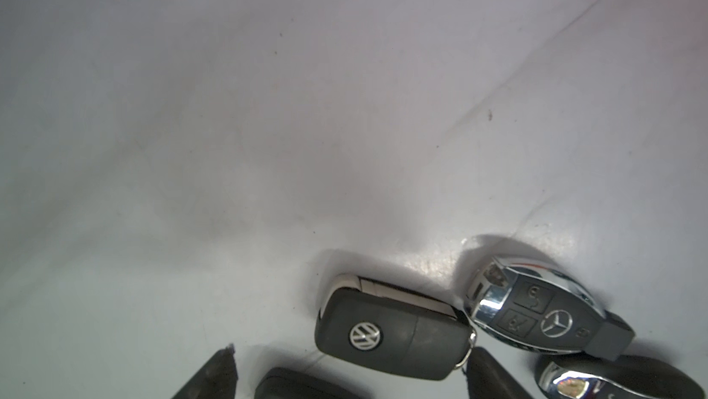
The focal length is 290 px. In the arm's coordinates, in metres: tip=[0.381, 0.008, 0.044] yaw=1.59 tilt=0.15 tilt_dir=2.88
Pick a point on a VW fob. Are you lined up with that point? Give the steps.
VW fob: at (392, 333)
Where the gripper would land: (341, 318)
Offset right in the picture ≈ 0.021 m
Offset up in the picture ≈ -0.009 m
Picture right, in the arm's axes = (cos(yaw), sin(yaw)) = (cos(1.59), sin(1.59)) = (-0.019, 1.000)
Picture up, in the arm's axes = (-sin(yaw), cos(yaw)) = (-1.000, -0.019)
Move = offset right × picture right + offset up × picture up = 0.021 × (-0.019, 1.000) + (-0.009) × (-1.000, -0.019) = (0.009, 0.021) m
Target = tip + move = (0.381, 0.008) + (0.009, 0.021) = (0.390, 0.029) m
Distance to move = √(0.009² + 0.021²) = 0.023 m
Lined up (within 0.02 m)? 0.023 ≥ 0.02, so no
